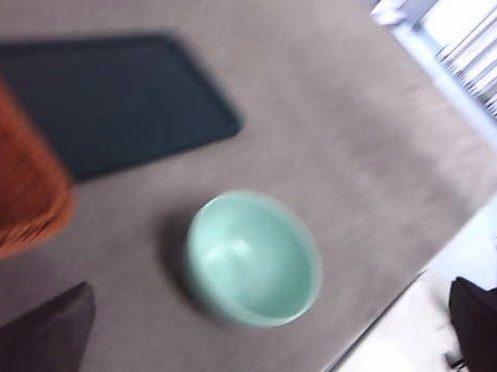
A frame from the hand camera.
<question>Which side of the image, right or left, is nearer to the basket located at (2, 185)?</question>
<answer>left</answer>
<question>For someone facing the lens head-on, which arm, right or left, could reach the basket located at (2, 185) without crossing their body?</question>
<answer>right</answer>
